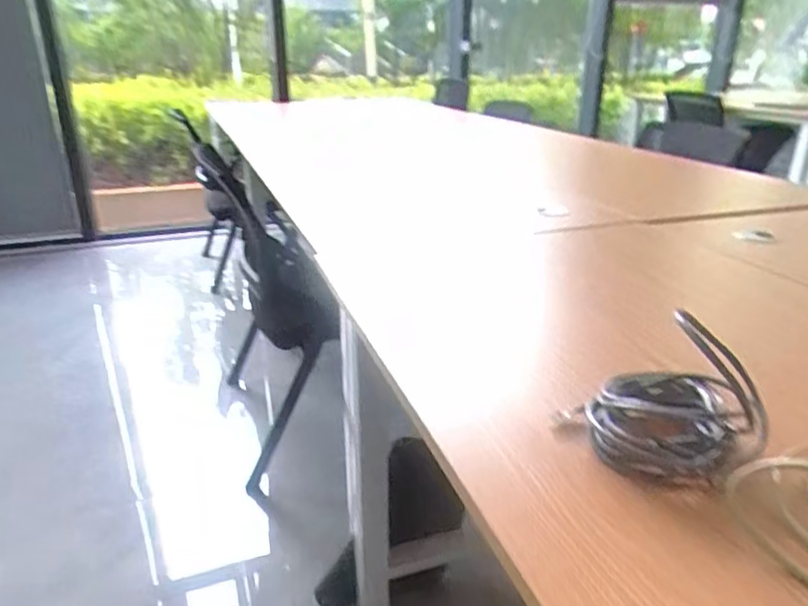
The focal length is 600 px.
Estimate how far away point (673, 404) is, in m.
0.403
